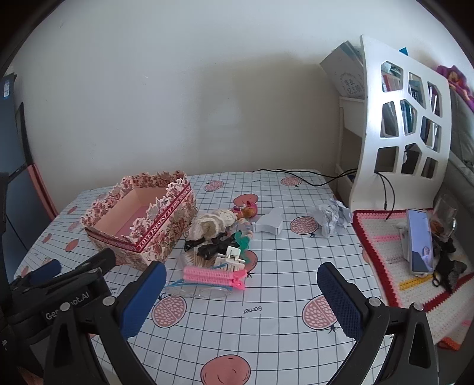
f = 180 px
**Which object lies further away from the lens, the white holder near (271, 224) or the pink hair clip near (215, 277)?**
white holder

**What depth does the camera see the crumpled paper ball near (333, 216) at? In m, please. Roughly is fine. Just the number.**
0.34

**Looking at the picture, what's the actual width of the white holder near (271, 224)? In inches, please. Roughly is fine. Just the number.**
2

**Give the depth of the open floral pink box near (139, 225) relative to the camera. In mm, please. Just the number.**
290

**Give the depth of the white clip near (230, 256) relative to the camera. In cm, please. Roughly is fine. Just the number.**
30

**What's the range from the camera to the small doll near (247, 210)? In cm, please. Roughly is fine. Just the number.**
43

